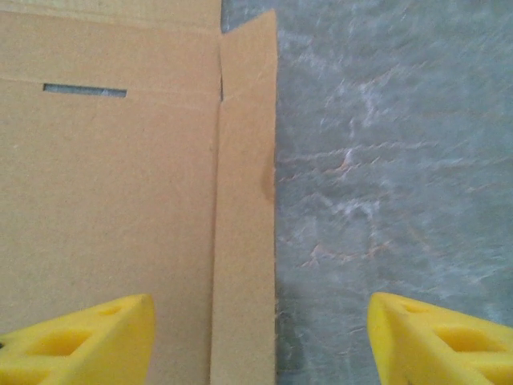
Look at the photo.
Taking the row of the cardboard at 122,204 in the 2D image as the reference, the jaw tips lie below it.
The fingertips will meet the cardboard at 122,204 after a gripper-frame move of 6.6 centimetres to the left, 0.1 centimetres up and 6.3 centimetres forward.
